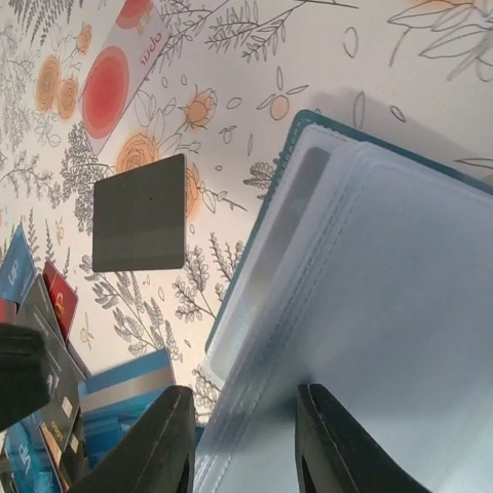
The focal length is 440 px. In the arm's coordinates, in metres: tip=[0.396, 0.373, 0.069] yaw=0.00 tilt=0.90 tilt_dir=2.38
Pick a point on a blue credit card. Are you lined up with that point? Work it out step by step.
Blue credit card: pixel (14, 277)
Going straight down, the gripper lands at: (251, 407)
Error right in the picture: about -0.300 m
Error up in the picture: about 0.043 m
Picture right, in the arm's axes = (cos(yaw), sin(yaw)) = (cos(0.00), sin(0.00)) = (1.000, 0.000)
Picture up, in the arm's axes = (-sin(yaw), cos(yaw)) = (0.000, 1.000)
Move = error right * picture right + error up * picture up = -0.300 * (1.000, 0.000) + 0.043 * (0.000, 1.000) = (-0.300, 0.043) m
Goal = tip + move = (0.396, 0.373) + (-0.300, 0.043) = (0.096, 0.416) m
Length of the move = sqrt((-0.300)^2 + 0.043^2) = 0.303 m
Lined up (within 0.02 m)? 0.303 >= 0.02, so no
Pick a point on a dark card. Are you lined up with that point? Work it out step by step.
Dark card: pixel (139, 215)
Going straight down, the gripper lands at: (251, 407)
Error right in the picture: about -0.126 m
Error up in the picture: about 0.068 m
Picture right, in the arm's axes = (cos(yaw), sin(yaw)) = (cos(0.00), sin(0.00)) = (1.000, 0.000)
Picture up, in the arm's axes = (-sin(yaw), cos(yaw)) = (0.000, 1.000)
Move = error right * picture right + error up * picture up = -0.126 * (1.000, 0.000) + 0.068 * (0.000, 1.000) = (-0.126, 0.068) m
Goal = tip + move = (0.396, 0.373) + (-0.126, 0.068) = (0.270, 0.441) m
Length of the move = sqrt((-0.126)^2 + 0.068^2) = 0.143 m
Lined up (within 0.02 m)? 0.143 >= 0.02, so no
